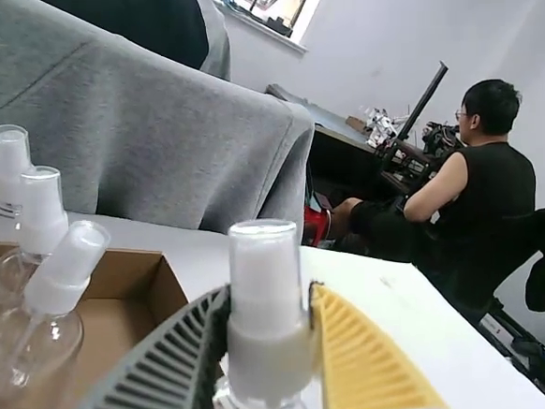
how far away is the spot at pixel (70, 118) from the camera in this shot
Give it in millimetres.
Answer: 436 millimetres
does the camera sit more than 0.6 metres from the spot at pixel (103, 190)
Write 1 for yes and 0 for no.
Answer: 0
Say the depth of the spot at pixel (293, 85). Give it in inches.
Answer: 110.5 inches
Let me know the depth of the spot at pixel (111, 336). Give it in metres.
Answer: 0.373 metres
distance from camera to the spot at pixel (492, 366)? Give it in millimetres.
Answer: 665 millimetres
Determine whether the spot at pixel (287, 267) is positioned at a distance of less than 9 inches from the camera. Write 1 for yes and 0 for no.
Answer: 1
